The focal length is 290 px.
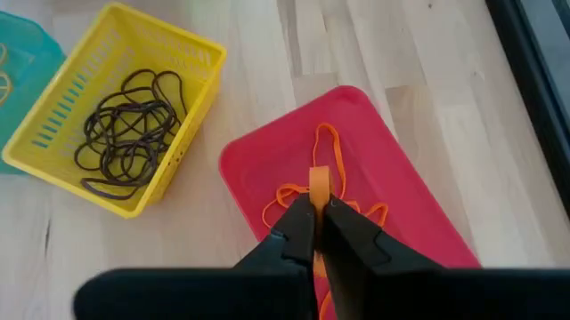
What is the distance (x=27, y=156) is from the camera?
22.2 cm

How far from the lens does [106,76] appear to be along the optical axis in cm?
26.4

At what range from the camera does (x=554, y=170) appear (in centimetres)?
28.5

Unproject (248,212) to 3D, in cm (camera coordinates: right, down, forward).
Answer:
(-3.3, 4.6, 26.3)

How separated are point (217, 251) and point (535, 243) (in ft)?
0.974

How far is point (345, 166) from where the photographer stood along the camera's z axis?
278 mm

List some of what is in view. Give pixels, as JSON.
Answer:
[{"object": "orange band", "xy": [318, 185]}]

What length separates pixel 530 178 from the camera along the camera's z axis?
0.285 meters

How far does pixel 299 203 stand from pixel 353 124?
7.04 inches

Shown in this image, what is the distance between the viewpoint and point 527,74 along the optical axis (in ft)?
0.989

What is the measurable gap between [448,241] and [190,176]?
0.234 metres

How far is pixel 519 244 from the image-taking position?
10.64 inches

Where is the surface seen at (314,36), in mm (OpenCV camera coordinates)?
(32, -133, 311)

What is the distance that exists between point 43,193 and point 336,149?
0.272 meters

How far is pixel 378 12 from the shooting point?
12.67 inches

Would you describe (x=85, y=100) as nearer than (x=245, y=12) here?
Yes

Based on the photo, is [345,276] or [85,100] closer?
[345,276]
